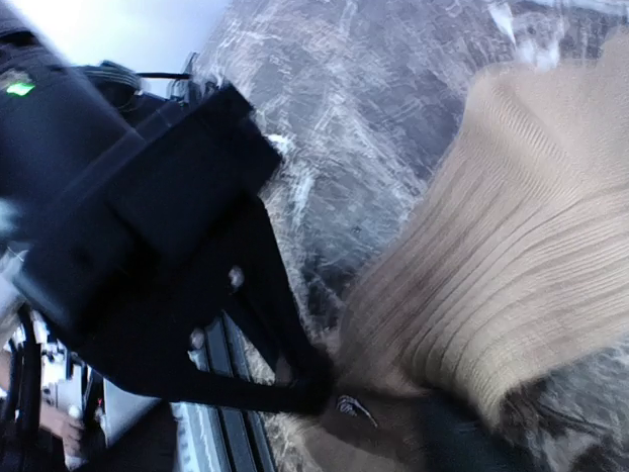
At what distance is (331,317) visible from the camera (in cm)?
14.2

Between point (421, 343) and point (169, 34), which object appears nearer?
point (421, 343)

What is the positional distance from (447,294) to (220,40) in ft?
1.436

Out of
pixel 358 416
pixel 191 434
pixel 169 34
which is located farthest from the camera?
pixel 169 34

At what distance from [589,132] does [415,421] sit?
0.105m

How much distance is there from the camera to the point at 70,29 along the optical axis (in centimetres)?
40.6

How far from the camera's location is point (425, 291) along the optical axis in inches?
4.26

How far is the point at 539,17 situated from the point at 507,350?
4.52 inches

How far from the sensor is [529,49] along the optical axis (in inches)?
3.69

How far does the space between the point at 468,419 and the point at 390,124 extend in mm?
115

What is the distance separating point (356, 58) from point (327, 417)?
0.174 meters

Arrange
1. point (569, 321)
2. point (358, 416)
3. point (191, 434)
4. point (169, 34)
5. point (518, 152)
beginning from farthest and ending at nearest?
1. point (169, 34)
2. point (191, 434)
3. point (358, 416)
4. point (518, 152)
5. point (569, 321)

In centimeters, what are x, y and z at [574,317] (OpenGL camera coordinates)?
(6.8, -2.1, -7.1)

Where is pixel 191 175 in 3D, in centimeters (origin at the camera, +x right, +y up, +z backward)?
(-2.6, 1.3, -7.1)

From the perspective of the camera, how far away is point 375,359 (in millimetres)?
117

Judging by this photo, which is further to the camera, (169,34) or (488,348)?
(169,34)

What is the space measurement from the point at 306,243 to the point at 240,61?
0.794ft

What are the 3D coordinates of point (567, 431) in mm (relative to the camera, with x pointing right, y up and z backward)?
(67, -51, -64)

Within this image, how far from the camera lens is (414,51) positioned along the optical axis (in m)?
0.137

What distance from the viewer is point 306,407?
0.118 meters

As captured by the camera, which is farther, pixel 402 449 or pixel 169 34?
pixel 169 34

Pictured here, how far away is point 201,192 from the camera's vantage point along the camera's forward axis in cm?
7.3

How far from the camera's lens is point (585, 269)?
71 millimetres
